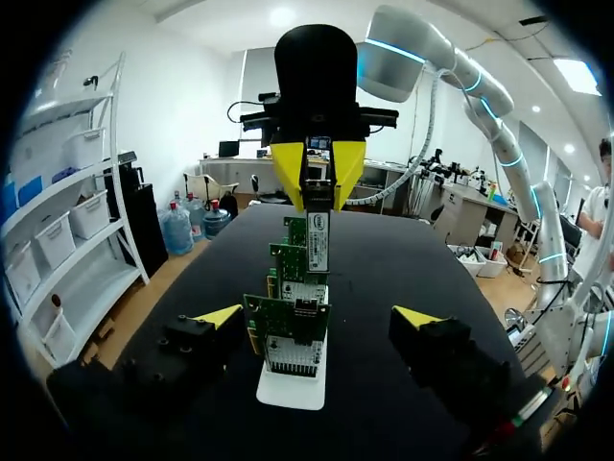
The surface at 412,192 and the surface at 297,157 differ in depth, and the closer of them is the surface at 297,157.
Checking the surface at 382,154 against the surface at 184,163, the one with less depth is the surface at 184,163.
The actual distance between the surface at 412,192 and the surface at 382,154 is close to 0.7 m.
Seen from the camera, the surface at 472,180 lies at a depth of 2.2 m.
Measured from the camera, the surface at 389,160 is 2.7 m away.
The Euclidean distance from the surface at 403,210 to the surface at 472,180 measures 1.2 m.
Seen from the camera, the surface at 403,210 lies at a depth of 2.7 m.
